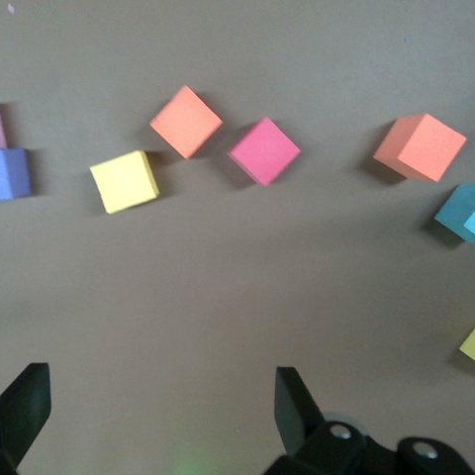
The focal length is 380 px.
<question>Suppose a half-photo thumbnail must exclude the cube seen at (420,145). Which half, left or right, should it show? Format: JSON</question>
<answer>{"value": "left"}</answer>
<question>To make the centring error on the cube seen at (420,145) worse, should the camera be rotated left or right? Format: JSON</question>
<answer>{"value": "left"}</answer>
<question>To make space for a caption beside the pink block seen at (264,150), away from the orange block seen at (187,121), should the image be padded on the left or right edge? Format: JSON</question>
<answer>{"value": "right"}</answer>
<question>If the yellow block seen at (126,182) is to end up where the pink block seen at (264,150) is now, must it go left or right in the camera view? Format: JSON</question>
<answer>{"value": "right"}</answer>
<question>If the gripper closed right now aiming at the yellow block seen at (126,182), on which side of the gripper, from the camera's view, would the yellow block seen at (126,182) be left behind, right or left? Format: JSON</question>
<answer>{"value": "left"}</answer>
